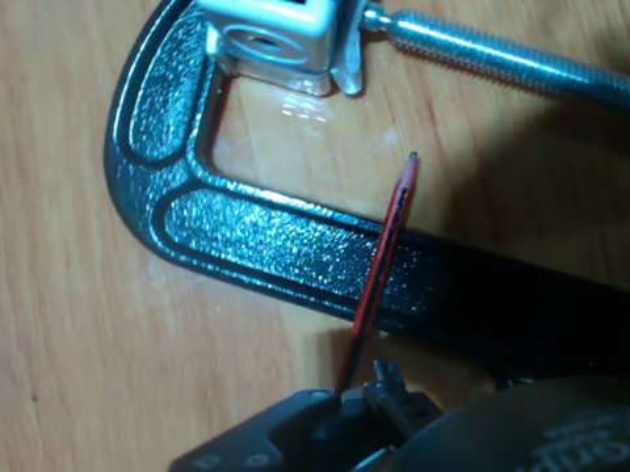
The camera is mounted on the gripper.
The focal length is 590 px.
Q1. How far off is point 517,255 from whoever took this picture? Tell me briefly.
A1. Looking through the camera, point 517,255 is about 26.7 cm away.

Q2. the depth at point 217,405? Tell me briefly.
A2. Point 217,405 sits 27.5 cm from the camera.

Q3. Camera-to-point 334,121 range? Tell me briefly.
A3. The range from the camera to point 334,121 is 27.1 cm.

Q4. how far away is point 95,298 from the camera in this shot
Tell me briefly.
A4. Seen from the camera, point 95,298 lies at a depth of 27.7 cm.

Q5. Looking at this photo, what's the depth of point 194,167? Tell me briefly.
A5. From where the picture was taken, point 194,167 is about 25.6 cm away.

Q6. In this picture, how far from the camera is point 180,156? Tell me briefly.
A6. Looking through the camera, point 180,156 is about 25.9 cm away.

Q7. Point 538,129: more than 14 cm from the lens or not? Yes or no?
A7. yes

